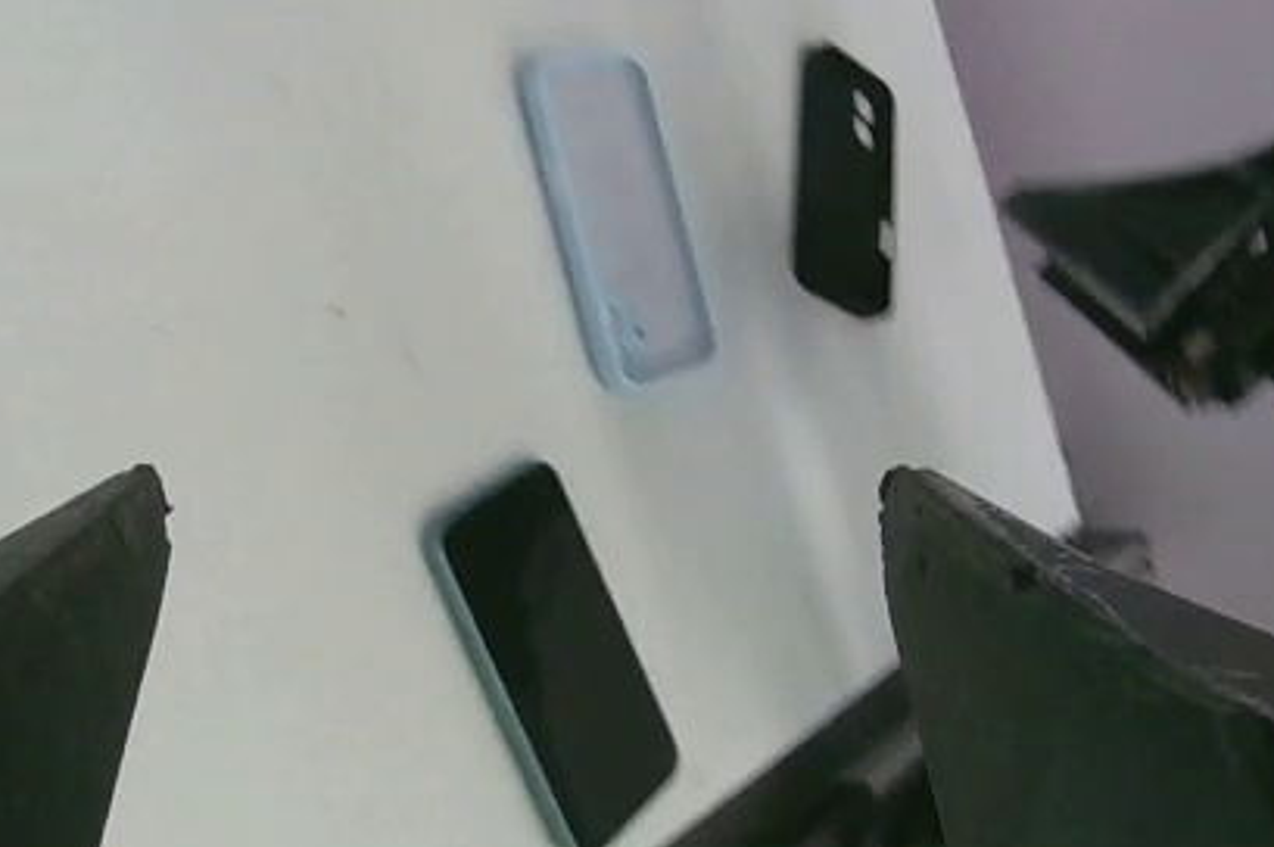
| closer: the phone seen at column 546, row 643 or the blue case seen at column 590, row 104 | The phone |
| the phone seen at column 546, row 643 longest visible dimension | 5.8 in |
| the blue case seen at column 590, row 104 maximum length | 6.0 in |
